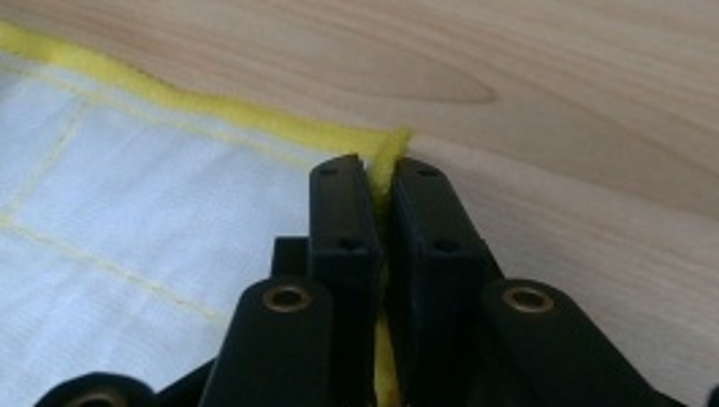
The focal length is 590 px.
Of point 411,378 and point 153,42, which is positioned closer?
point 411,378

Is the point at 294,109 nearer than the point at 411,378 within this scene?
No

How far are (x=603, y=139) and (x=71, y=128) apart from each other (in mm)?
123

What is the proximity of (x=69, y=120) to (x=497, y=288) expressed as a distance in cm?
11.7

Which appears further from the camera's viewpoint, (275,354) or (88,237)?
(88,237)

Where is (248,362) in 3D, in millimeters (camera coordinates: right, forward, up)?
(-12, 60, -16)

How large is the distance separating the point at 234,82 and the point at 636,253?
0.315 ft

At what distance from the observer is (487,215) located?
0.401 feet

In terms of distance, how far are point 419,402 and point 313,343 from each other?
2.5 centimetres

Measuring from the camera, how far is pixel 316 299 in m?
0.071

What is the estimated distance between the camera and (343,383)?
7.9cm

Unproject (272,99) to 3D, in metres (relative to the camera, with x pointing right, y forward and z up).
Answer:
(-0.021, 0.140, 0.025)

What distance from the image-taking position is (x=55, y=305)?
12.1 centimetres

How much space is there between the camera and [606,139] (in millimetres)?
127

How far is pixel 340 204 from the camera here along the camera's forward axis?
87 millimetres

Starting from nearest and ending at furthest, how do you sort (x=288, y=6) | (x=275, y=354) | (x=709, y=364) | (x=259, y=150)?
(x=275, y=354) → (x=709, y=364) → (x=259, y=150) → (x=288, y=6)

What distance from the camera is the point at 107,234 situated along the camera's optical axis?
127 millimetres

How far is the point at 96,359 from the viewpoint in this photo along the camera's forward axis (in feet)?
0.324

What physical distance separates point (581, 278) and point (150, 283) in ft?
0.282

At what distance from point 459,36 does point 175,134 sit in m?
0.072

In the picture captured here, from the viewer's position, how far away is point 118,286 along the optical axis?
121mm

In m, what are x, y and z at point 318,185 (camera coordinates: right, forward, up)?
(-0.007, 0.092, 0.003)

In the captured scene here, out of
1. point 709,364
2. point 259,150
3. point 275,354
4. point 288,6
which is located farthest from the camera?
point 288,6
